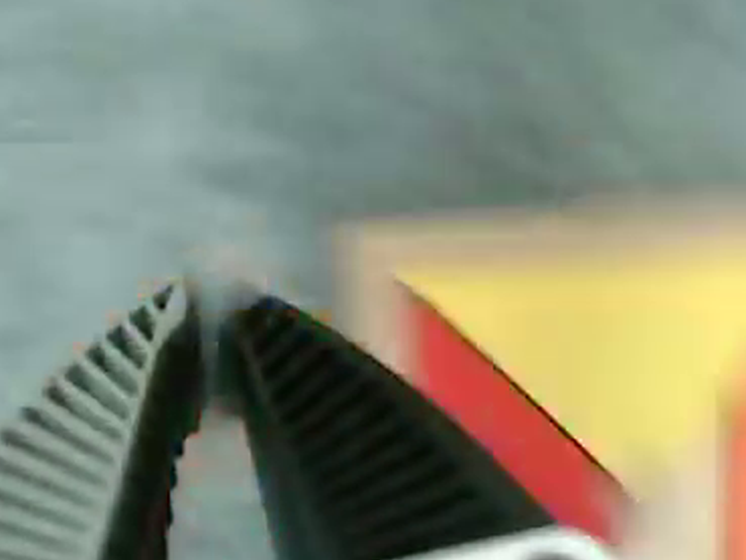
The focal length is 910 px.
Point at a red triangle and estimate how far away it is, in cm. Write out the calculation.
Position in the image: (453, 372)
Endpoints: (411, 330), (618, 531)
Size in the image = √((618 − 411)² + (531 − 330)²) = 289 px
Real size ≈ 6.2 cm
Distance = focal length × real size / size in the image = 910 × 6.2 / 289 = 19.5 cm
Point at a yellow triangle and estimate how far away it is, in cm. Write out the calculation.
Position in the image: (633, 342)
Endpoints: (609, 254), (630, 486)
Size in the image = √((630 − 609)² + (486 − 254)²) = 233 px
Real size ≈ 4.9 cm
Distance = focal length × real size / size in the image = 910 × 4.9 / 233 = 19.1 cm
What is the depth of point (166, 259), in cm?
18.4
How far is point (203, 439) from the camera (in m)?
0.19
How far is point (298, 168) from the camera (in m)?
0.19
